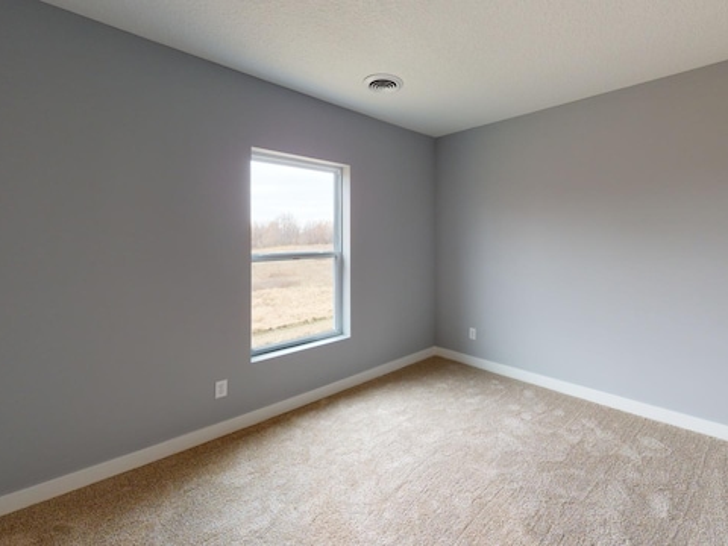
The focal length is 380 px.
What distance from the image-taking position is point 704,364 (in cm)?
238

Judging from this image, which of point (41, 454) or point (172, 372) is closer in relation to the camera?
point (41, 454)

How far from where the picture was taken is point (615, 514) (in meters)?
1.71

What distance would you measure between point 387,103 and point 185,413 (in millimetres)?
2776

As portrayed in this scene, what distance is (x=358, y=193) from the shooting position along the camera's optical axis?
3494 mm

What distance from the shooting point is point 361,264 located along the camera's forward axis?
140 inches

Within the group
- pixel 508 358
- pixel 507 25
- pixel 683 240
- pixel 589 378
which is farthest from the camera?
pixel 508 358

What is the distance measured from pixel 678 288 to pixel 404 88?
251cm

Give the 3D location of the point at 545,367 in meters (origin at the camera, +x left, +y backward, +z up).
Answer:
(-1.67, -3.28, -0.87)

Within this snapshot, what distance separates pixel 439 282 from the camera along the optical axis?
424 cm

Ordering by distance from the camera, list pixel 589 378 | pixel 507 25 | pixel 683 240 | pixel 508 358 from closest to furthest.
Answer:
1. pixel 507 25
2. pixel 683 240
3. pixel 589 378
4. pixel 508 358

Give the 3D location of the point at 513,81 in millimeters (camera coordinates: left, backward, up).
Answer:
(-1108, -2657, 1405)

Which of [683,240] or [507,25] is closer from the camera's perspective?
[507,25]

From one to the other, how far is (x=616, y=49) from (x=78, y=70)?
3062 millimetres

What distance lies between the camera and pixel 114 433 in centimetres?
232

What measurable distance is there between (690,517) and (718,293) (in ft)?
4.86

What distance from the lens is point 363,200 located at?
3.54 m

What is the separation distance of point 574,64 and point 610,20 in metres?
0.48

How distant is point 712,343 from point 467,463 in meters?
1.88

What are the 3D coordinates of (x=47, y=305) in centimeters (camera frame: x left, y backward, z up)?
(159, -211, -17)

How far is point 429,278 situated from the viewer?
422 cm

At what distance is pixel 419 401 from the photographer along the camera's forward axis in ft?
10.2
